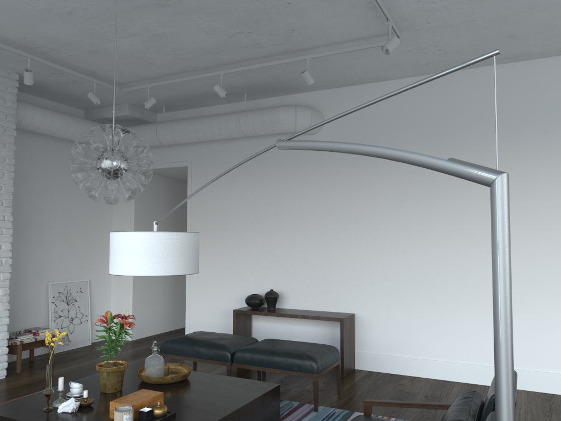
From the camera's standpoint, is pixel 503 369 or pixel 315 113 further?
pixel 315 113

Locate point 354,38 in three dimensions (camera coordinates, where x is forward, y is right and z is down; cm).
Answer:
(433, 66, -153)

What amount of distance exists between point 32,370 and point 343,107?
4561 mm

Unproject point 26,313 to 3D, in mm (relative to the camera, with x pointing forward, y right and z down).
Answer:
(5896, -3088, 1253)

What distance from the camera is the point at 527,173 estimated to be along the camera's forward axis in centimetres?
477

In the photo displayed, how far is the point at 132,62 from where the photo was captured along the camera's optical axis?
4929mm

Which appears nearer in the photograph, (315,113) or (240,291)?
(315,113)

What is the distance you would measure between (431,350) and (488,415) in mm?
3109

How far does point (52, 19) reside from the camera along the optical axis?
13.0ft

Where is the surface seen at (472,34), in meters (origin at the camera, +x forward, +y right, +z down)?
(4.23, 1.67, -1.53)

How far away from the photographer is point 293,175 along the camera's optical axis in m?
5.91

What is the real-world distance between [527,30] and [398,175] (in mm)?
1849

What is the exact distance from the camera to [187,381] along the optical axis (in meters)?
3.52

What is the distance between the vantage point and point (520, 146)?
4.82 meters

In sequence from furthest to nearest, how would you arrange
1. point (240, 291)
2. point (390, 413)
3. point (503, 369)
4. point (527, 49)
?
point (240, 291) > point (527, 49) > point (390, 413) > point (503, 369)

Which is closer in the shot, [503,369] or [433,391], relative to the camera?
[503,369]

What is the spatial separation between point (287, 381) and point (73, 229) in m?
3.60

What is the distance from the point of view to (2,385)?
15.7 feet

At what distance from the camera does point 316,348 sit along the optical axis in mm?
4343

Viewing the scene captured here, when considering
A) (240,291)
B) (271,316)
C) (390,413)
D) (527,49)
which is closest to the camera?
(390,413)

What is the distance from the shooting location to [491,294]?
4.86 m

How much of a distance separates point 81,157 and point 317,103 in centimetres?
334

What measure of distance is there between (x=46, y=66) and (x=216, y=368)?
3703 millimetres
